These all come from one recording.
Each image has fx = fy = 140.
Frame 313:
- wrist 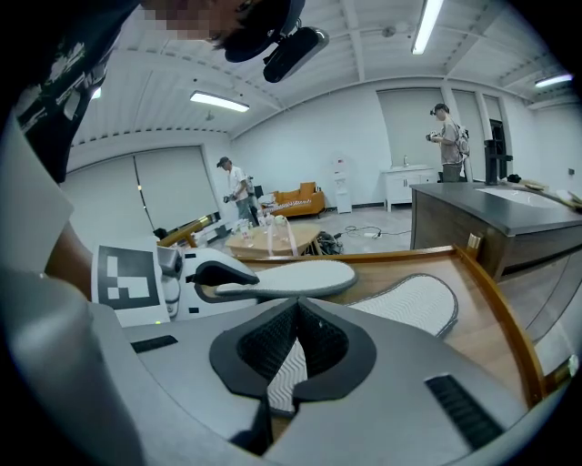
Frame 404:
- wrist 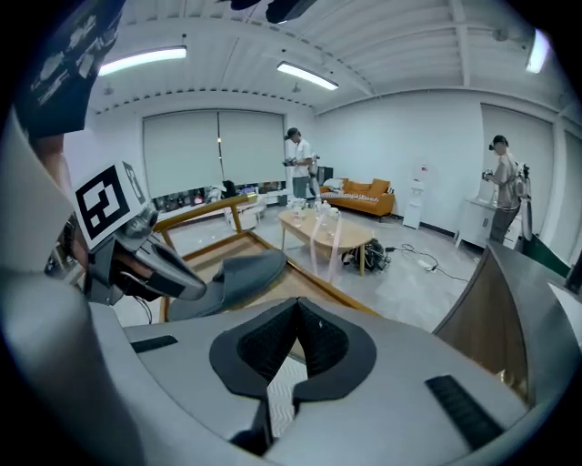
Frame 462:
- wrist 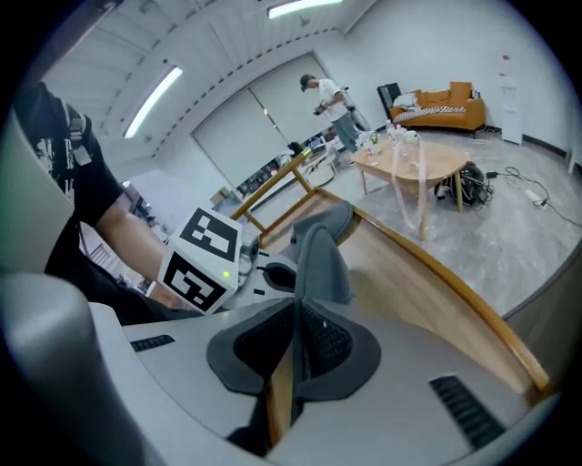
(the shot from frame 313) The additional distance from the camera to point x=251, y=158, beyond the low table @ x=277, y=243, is 2.55 m.
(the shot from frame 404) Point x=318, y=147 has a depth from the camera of 3.73 m.
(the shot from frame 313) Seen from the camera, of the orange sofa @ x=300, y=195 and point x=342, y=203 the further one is the orange sofa @ x=300, y=195.
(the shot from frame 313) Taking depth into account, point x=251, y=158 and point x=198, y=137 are 1.52 m apart.
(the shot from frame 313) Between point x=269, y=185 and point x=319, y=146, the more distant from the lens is point x=269, y=185.
